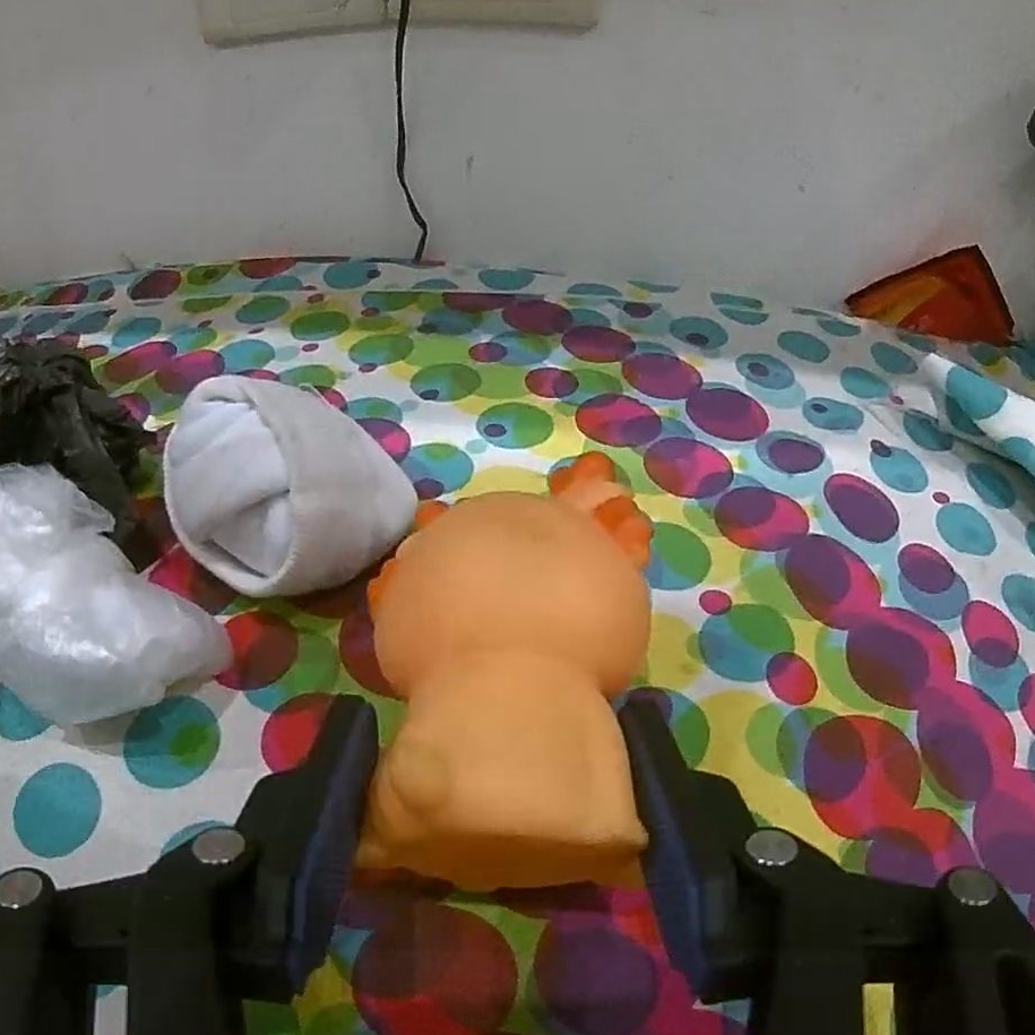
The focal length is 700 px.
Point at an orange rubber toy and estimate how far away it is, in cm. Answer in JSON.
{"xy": [514, 602], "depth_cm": 11.0}
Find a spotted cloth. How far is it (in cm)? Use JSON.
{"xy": [872, 509], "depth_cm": 19.9}
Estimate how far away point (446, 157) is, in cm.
27.4
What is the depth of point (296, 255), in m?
0.315
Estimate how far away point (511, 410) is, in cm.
23.1
